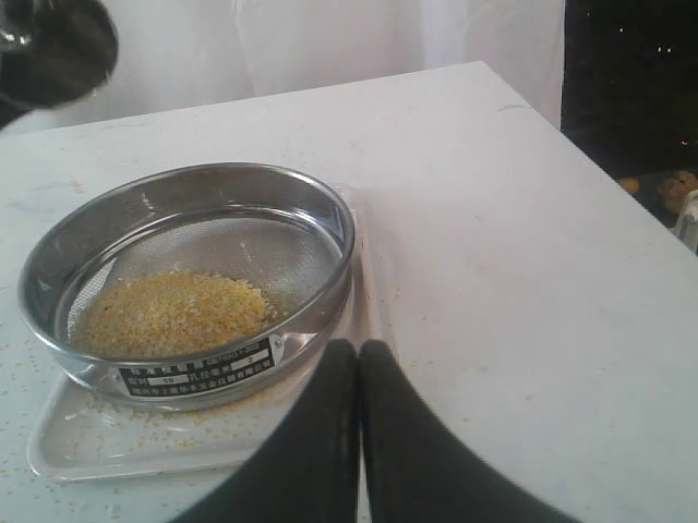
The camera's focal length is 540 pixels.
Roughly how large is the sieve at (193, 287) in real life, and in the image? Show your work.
Real span ≈ 18.8 cm
Endpoints: (33, 331), (353, 244)
Apparent span = √((353 − 33)² + (331 − 244)²) = 332 px
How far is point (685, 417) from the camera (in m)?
0.27
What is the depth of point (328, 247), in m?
0.41
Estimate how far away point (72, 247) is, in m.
0.38
